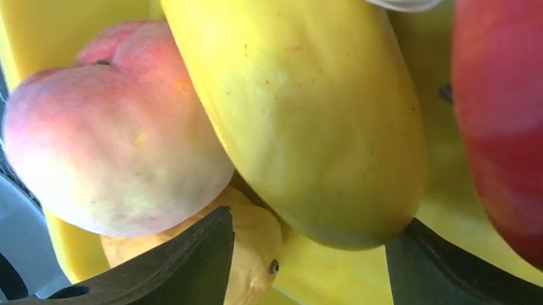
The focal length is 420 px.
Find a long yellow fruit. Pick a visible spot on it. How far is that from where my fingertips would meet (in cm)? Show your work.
Where the fingertips would meet: at (308, 212), depth ≈ 14.9 cm
Long yellow fruit: at (305, 88), depth ≈ 9.6 cm
Forward = object depth - fingertip depth = 9.6 - 14.9 = -5.3 cm
Right of the fingertips ≈ 0.0 cm
Down from the fingertips ≈ -3.5 cm
Distance = √(forward² + right² + down²) = √((-5.3)² + 0.0² + (-3.5)²) = 6.4 cm
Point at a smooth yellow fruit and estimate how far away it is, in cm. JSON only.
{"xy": [256, 248], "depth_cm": 17.3}
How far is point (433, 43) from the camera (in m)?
0.129
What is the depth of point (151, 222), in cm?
14.1
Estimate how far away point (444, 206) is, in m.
0.153
